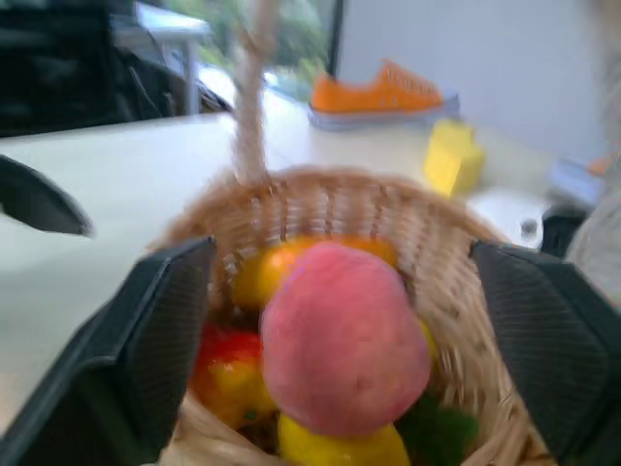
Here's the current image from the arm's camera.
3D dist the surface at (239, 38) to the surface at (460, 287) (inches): 7
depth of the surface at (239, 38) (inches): 7
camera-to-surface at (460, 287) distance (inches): 9
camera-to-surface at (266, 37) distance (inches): 7
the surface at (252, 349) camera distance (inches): 8
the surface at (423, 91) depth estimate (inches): 25
